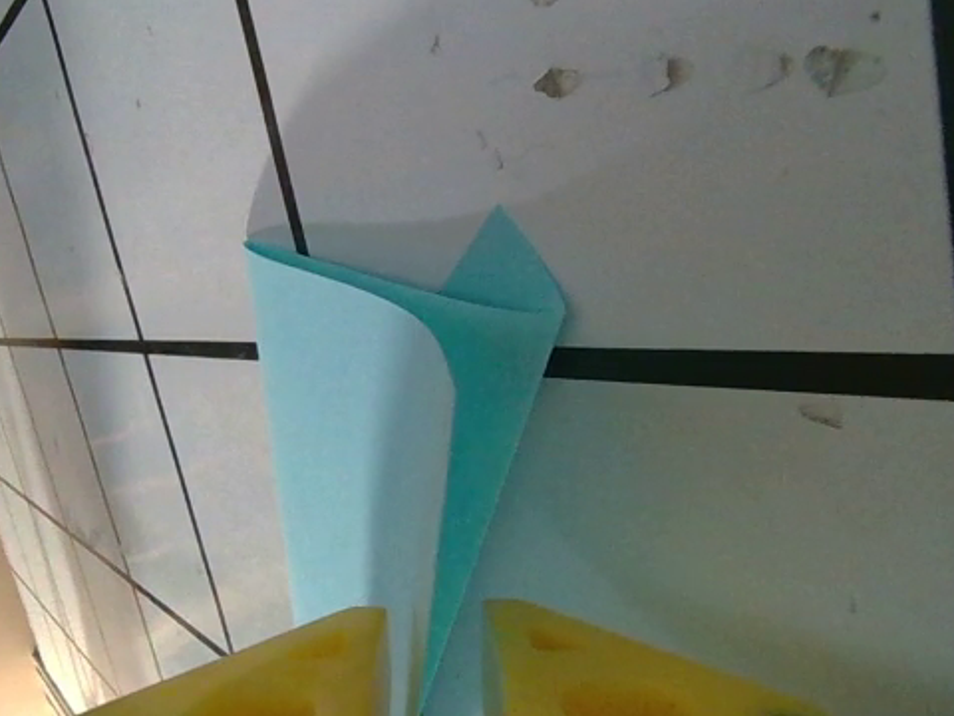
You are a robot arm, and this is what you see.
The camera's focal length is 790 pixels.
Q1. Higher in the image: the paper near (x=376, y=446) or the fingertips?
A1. the paper near (x=376, y=446)

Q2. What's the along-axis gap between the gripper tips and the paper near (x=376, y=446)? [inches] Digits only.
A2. 1.6

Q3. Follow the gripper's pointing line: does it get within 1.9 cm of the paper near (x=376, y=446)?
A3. yes

